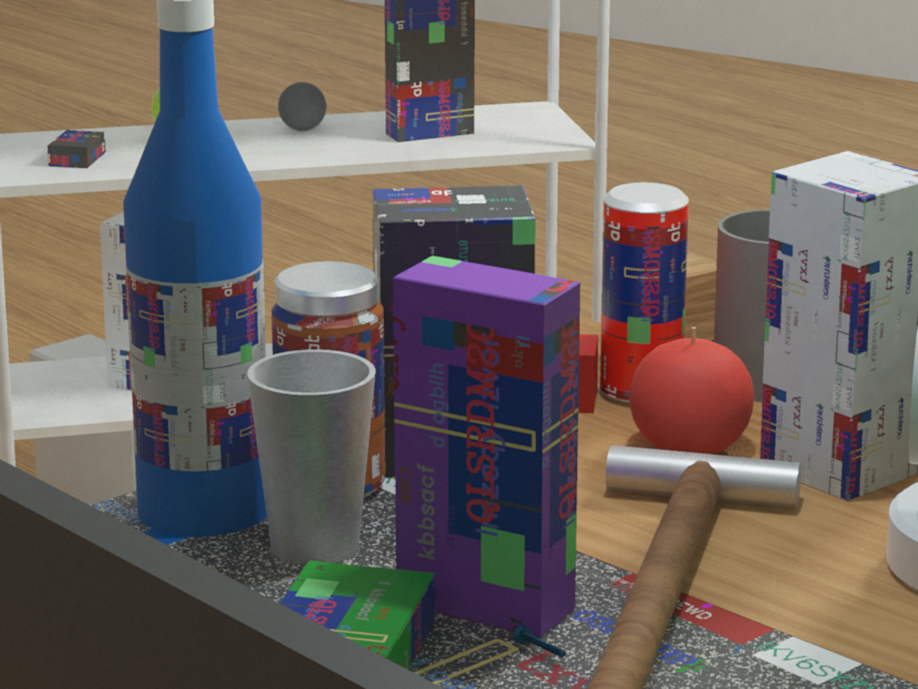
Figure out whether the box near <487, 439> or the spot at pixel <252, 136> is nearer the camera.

the box near <487, 439>

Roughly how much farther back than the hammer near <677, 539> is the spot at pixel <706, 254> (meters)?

2.82 metres

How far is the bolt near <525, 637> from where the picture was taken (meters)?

1.36 metres

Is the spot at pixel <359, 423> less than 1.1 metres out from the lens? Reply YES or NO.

NO

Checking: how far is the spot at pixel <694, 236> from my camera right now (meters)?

4.34 metres

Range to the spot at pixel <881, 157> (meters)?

4.78 metres

